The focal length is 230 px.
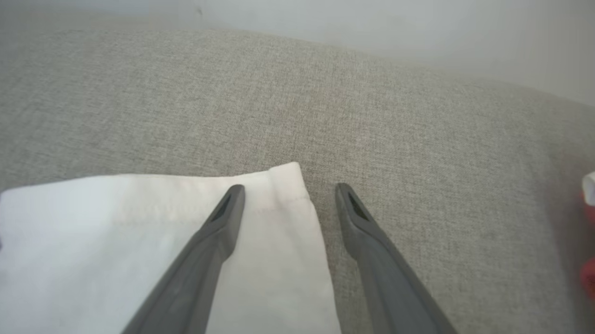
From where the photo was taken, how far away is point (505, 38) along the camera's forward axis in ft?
0.89

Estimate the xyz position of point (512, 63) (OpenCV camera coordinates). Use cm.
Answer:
(29.3, -16.4, 29.6)

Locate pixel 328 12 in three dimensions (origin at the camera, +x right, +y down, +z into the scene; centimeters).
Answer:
(3.9, -22.2, 28.9)

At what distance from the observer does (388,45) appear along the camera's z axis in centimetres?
31.0

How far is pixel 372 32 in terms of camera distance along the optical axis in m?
0.30

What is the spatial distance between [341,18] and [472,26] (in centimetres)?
16.1

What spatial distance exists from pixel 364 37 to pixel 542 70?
24.8 cm

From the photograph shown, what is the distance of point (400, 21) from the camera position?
0.28 metres

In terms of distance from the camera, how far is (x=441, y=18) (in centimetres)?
26.9

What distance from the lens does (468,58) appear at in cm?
30.5

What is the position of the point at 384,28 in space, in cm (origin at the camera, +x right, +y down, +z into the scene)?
(11.2, -20.3, 29.3)

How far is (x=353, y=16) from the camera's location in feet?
0.94

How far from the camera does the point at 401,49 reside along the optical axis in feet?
1.02

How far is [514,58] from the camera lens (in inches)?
11.44
